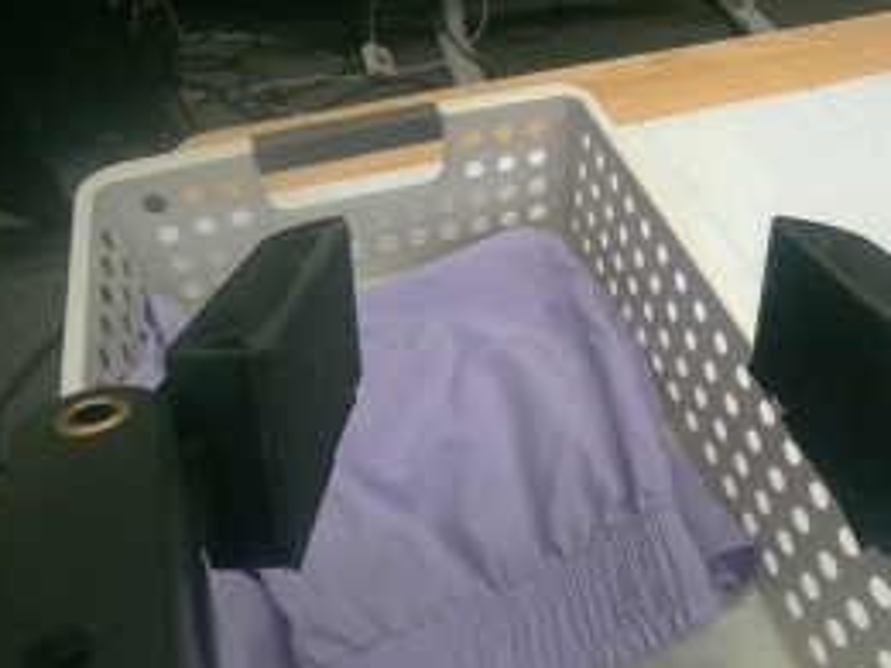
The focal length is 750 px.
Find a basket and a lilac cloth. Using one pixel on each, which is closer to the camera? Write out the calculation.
Basket: pixel (179, 210), depth ≈ 30.3 cm
Lilac cloth: pixel (522, 539), depth ≈ 24.6 cm
Depths: 24.6 < 30.3
Closer to the camera: lilac cloth
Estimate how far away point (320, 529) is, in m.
0.232
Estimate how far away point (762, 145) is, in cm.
43.9
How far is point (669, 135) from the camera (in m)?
0.445
